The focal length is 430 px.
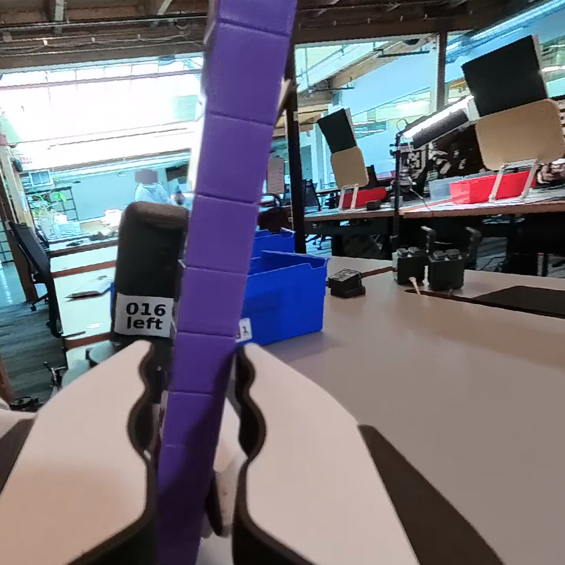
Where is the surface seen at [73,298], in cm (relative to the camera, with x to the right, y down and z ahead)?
(-59.2, 4.7, 114.2)

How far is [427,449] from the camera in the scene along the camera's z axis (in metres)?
0.33

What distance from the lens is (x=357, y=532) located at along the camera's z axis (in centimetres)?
6.8

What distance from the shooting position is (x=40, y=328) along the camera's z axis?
154.87 inches

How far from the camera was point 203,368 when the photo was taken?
0.13 m

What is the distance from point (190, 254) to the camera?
0.13 meters

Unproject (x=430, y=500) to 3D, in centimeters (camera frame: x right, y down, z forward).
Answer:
(2.6, 4.0, 7.8)

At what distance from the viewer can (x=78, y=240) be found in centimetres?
465.1

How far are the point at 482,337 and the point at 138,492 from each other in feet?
1.81

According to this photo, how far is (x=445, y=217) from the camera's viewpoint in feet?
7.91

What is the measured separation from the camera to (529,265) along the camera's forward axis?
7.249ft

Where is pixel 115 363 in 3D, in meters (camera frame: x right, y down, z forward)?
(-0.044, 0.022, 0.106)

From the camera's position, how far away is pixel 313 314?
24.69 inches
